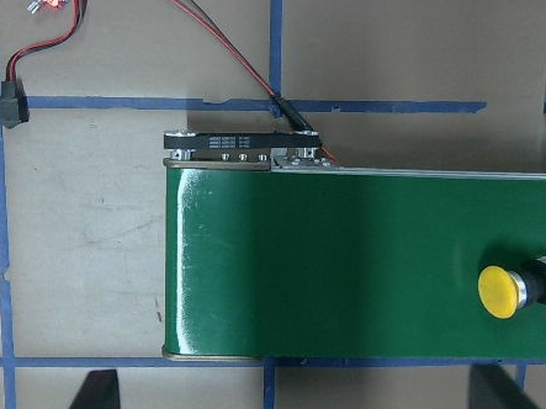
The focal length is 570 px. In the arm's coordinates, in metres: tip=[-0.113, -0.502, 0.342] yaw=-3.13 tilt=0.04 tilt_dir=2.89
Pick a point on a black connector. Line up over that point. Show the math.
Black connector: pixel (12, 101)
Spot straight below the gripper: (249, 206)
Gap right in the picture ≈ -0.191 m
Gap up in the picture ≈ 0.082 m
Picture right, in the arm's axes = (cos(yaw), sin(yaw)) = (cos(-3.13), sin(-3.13)) = (-1.000, -0.012)
Picture up, in the arm's axes = (-sin(yaw), cos(yaw)) = (0.012, -1.000)
Move = gap right · picture right + gap up · picture up = -0.191 · (-1.000, -0.012) + 0.082 · (0.012, -1.000) = (0.192, -0.080) m
Target = tip + move = (-0.113, -0.502) + (0.192, -0.080) = (0.079, -0.582) m
Length of the move = √(0.192² + (-0.080)²) = 0.208 m
Lined up before the move (within 0.02 m)? 0.208 ≥ 0.02, so no
